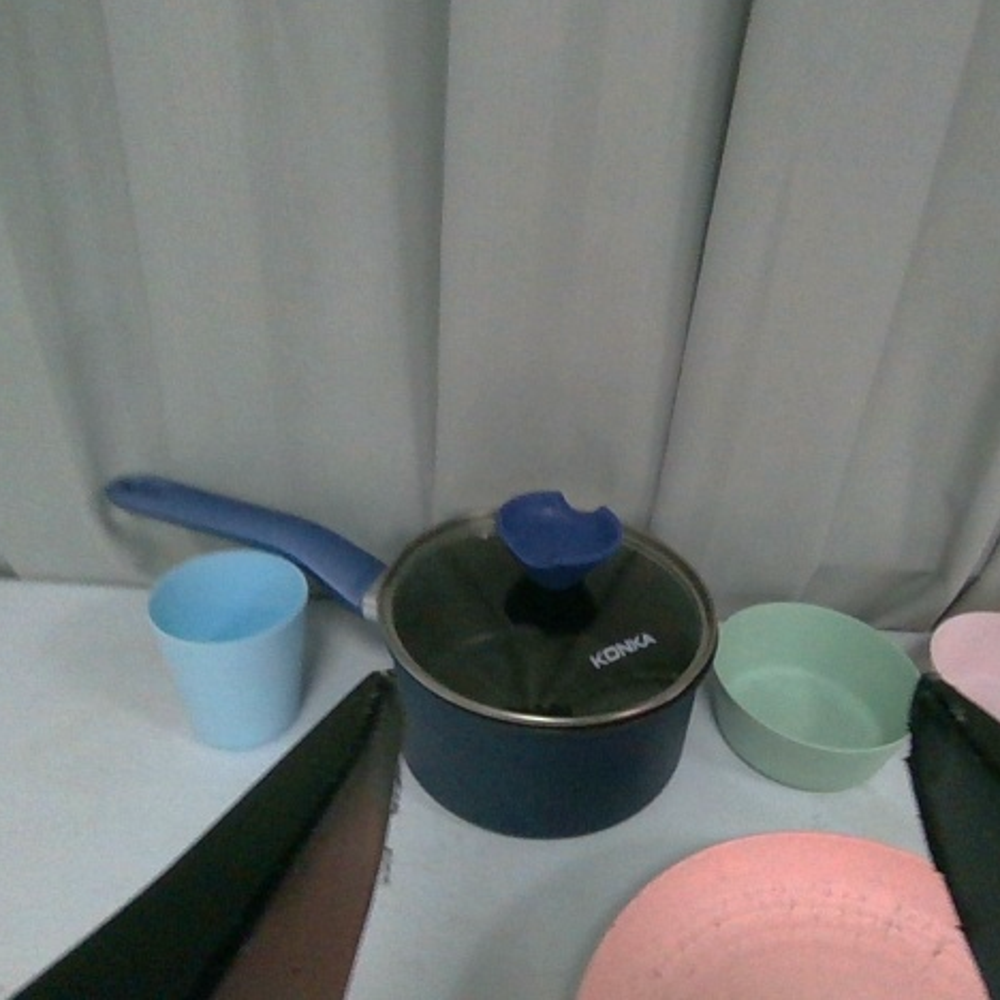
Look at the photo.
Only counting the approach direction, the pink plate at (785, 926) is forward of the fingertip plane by 14.9cm.
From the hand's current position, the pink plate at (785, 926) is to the right.
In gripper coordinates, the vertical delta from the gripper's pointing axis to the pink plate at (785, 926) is 27.6cm down.
